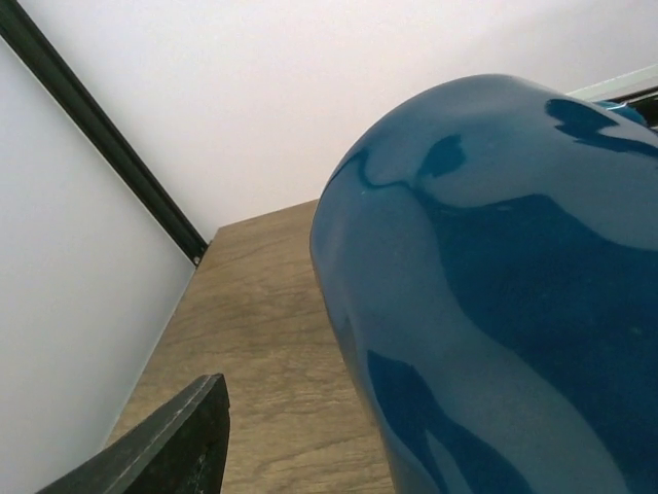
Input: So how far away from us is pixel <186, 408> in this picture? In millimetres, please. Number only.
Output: 73
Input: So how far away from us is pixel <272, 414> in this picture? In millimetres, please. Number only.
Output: 358
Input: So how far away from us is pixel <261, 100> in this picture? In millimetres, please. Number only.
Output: 523
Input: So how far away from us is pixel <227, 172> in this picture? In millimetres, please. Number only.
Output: 606
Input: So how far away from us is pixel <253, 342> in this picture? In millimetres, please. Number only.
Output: 437
